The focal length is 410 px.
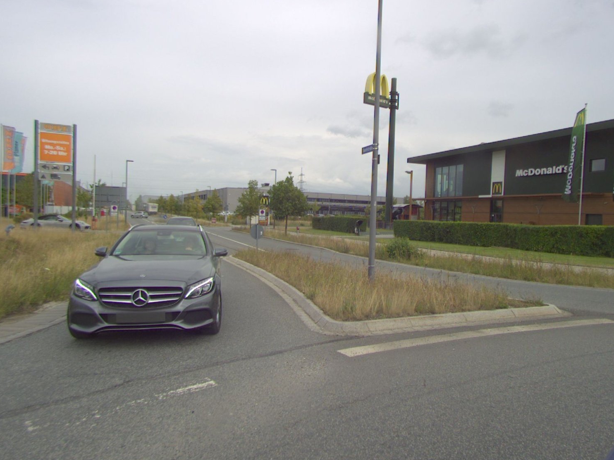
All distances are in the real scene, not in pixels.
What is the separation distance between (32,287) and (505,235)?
78.7 ft

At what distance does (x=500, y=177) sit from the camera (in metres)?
42.6

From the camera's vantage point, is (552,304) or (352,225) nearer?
(552,304)

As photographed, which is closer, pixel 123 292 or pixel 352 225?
pixel 123 292

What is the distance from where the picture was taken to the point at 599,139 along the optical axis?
1313 inches

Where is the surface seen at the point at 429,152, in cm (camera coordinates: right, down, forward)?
(1515, -915, 5052)

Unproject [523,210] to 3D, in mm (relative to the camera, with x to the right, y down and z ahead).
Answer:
(21204, -1806, 40052)

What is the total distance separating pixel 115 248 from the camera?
616 centimetres

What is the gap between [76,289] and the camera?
4.94 metres

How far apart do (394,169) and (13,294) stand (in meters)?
52.6

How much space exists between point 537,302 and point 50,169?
1161 inches

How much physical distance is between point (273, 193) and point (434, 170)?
1070 inches

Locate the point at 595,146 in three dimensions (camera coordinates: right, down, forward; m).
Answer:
(23.82, -6.64, 33.68)

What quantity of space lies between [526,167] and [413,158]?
1594cm

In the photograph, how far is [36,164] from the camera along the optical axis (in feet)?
88.4

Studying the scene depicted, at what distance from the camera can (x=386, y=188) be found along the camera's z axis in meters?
56.1

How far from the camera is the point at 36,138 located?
2692 centimetres

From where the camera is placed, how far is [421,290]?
6.89 m

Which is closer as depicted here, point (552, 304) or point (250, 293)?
point (552, 304)

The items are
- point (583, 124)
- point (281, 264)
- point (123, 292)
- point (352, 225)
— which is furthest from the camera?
point (352, 225)

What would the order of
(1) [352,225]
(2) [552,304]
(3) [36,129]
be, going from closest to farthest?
(2) [552,304], (3) [36,129], (1) [352,225]

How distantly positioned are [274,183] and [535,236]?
19033 mm

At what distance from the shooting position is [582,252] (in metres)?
20.7
